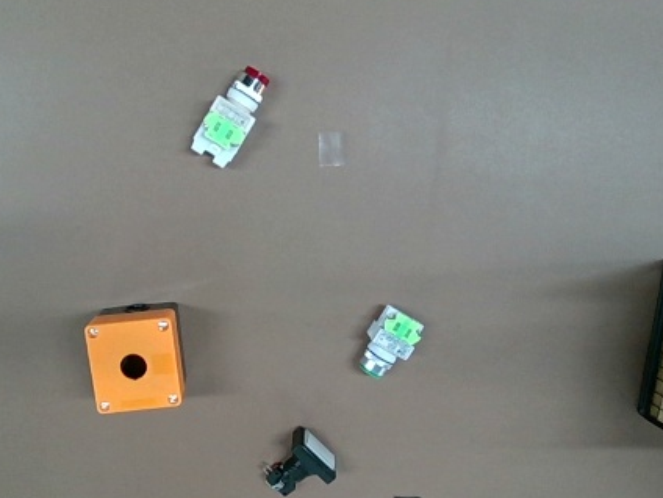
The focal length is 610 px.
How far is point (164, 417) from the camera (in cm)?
57.8
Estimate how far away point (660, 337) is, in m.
0.572
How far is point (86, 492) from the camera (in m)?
0.590
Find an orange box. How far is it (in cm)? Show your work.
Location: (133, 340)
Edge pixels: (89, 363), (182, 352)
Size in pixels = sqrt((182 - 89)^2 + (363 - 352)^2) = 94 px
Actual size ≈ 7.7 cm
Depth = focal length * actual size / size in pixels = 610 * 7.7 / 94 = 50.0 cm
